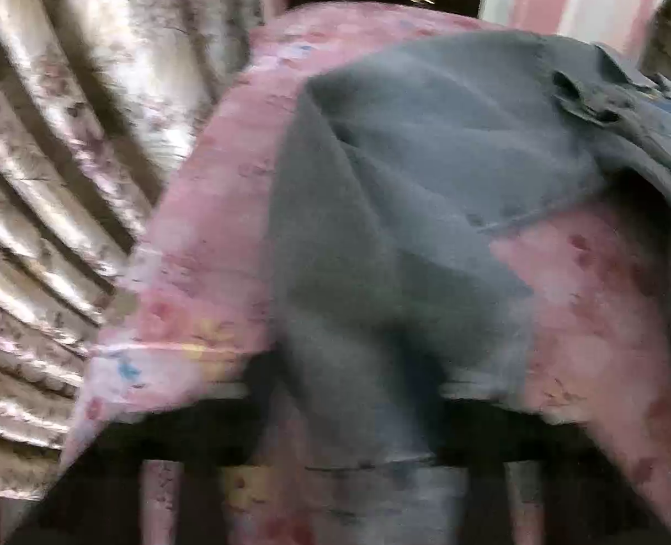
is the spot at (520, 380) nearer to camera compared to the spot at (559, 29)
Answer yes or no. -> yes
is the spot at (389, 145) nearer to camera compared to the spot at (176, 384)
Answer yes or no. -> no
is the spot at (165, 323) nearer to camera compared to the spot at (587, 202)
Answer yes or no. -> yes
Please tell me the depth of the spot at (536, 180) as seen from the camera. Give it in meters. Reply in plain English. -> Close to 0.167m.
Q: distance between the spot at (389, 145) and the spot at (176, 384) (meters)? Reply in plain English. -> It comes to 0.156m.
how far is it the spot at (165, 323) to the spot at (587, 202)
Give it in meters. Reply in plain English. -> Around 0.260m.
